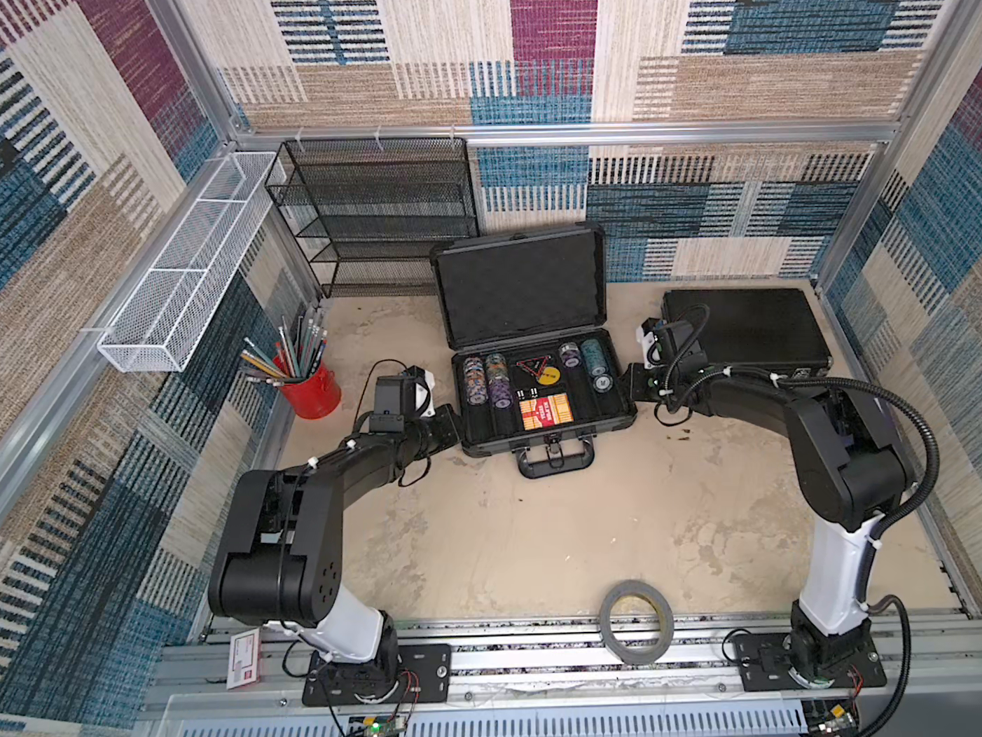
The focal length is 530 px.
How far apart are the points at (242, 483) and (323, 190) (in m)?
0.742
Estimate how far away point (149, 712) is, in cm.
74.1
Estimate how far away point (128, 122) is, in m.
0.726
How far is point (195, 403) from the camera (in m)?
0.854
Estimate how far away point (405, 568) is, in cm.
84.7
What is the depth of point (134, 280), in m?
0.705
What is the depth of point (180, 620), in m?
0.813
